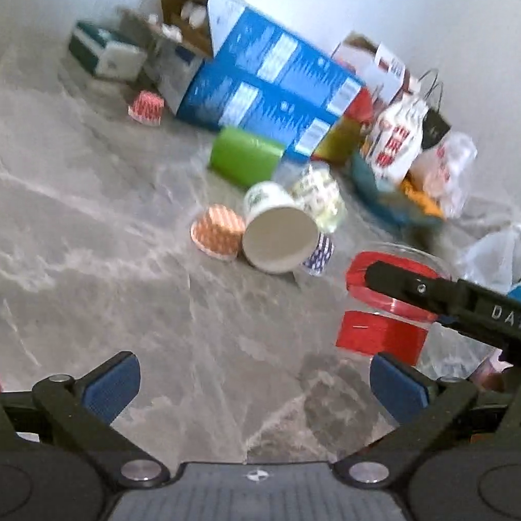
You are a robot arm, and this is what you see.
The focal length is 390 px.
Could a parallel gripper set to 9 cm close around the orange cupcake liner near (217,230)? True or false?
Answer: True.
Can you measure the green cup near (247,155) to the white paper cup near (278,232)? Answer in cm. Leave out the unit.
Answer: 15.3
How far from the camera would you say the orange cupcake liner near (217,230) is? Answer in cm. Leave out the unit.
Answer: 33.1
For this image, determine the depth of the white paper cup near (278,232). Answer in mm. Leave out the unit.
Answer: 347
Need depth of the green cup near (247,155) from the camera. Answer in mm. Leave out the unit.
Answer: 454
